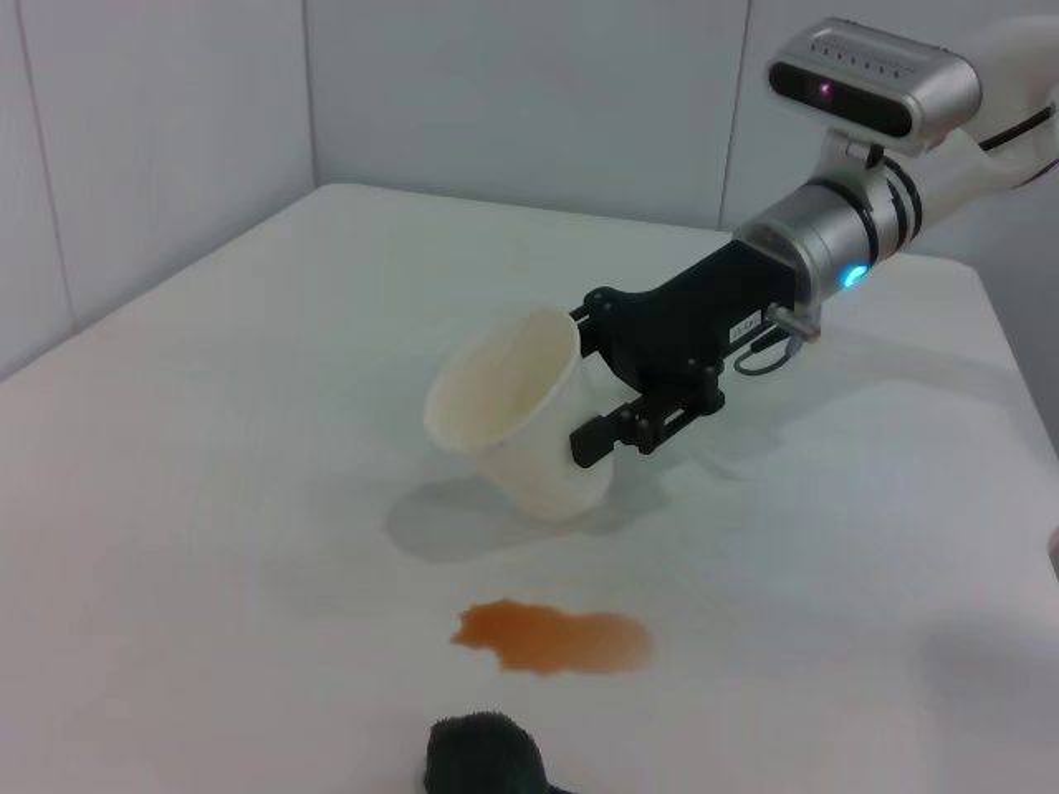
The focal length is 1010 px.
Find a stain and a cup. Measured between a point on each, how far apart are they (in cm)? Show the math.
Stain: pixel (541, 640), depth ≈ 41.5 cm
Cup: pixel (508, 401), depth ≈ 46.0 cm
Offset across the image ≈ 10.0 cm
Depth offset = 46.0 - 41.5 = 4.5 cm
Straight-line distance = √(offset across the image² + depth offset²) = √(10.0² + 4.5²) = 11.0 cm
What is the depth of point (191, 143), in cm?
74.6
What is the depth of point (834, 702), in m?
0.40
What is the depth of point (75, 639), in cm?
39.7
